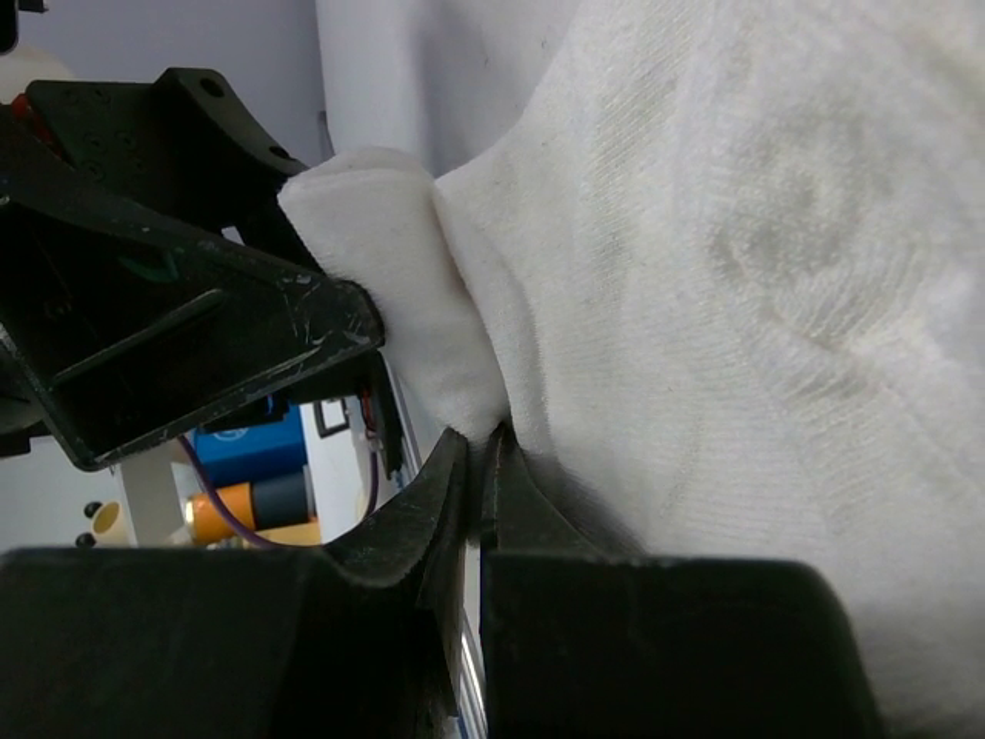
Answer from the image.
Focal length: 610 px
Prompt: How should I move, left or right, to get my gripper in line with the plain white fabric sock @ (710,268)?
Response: right

